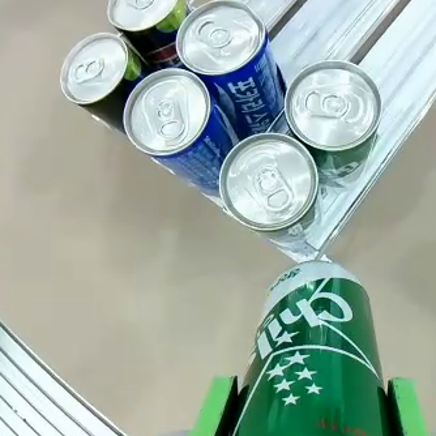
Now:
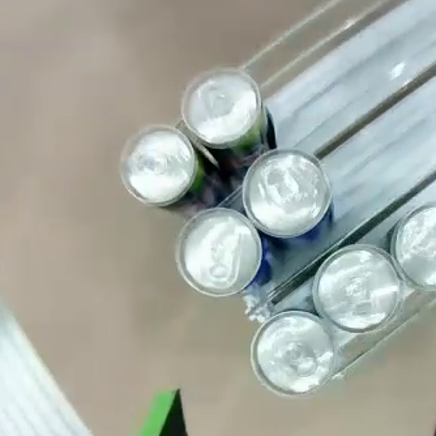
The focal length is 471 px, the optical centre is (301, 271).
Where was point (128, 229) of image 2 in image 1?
[90, 181]
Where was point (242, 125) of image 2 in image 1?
[166, 7]
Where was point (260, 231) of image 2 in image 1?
[202, 75]
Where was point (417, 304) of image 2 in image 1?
[398, 163]
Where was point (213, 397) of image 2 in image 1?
[216, 325]
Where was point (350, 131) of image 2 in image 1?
[281, 23]
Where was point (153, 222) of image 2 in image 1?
[112, 166]
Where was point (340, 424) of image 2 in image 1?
hidden
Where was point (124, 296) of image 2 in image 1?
[100, 249]
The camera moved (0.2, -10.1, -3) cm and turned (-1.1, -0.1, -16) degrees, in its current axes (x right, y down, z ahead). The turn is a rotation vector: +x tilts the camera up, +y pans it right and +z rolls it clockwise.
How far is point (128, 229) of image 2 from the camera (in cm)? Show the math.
In image 1: (90, 181)
Lens distortion: too large to triangulate
Estimated depth ≈ 42.4 cm
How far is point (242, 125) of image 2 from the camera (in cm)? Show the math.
In image 1: (166, 7)
Lens distortion: too large to triangulate
Estimated depth ≈ 28.8 cm
